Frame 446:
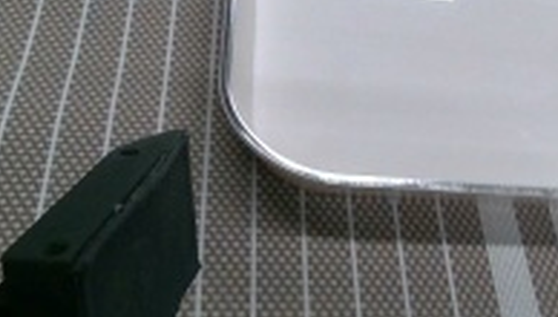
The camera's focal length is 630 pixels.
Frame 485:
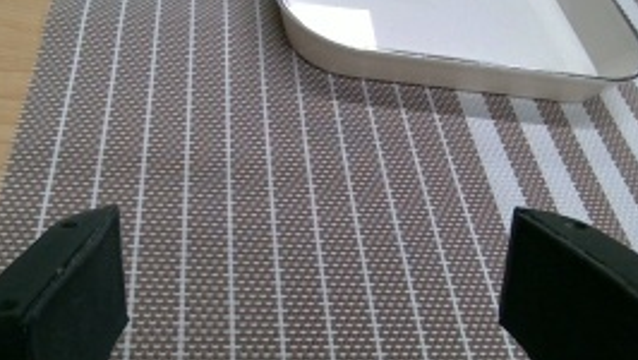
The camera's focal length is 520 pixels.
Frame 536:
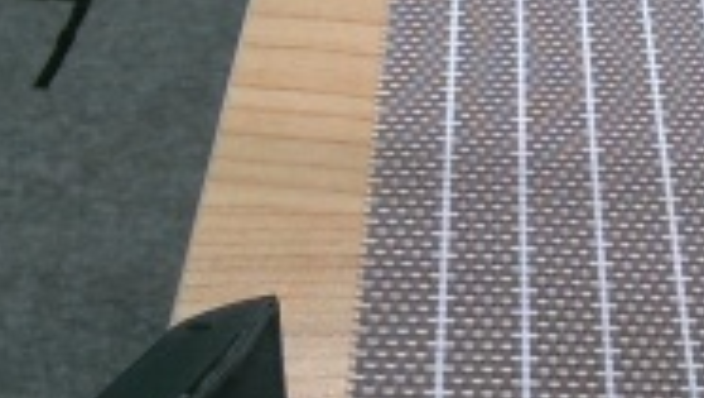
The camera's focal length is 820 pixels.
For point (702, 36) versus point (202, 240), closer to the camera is point (202, 240).
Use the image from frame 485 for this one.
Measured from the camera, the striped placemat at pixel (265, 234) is 14.8 cm away.
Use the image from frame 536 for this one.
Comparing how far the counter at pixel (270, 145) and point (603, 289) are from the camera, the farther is the counter at pixel (270, 145).
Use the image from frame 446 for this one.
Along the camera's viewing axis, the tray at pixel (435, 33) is 20.8 cm out.
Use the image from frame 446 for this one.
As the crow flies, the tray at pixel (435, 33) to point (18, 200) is 13.6 cm.
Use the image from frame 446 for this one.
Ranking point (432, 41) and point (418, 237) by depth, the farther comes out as point (432, 41).
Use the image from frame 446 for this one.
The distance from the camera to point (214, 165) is 17.1 cm.
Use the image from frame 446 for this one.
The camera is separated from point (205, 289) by 15.3 cm.
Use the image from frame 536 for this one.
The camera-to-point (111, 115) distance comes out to 103.2 cm.
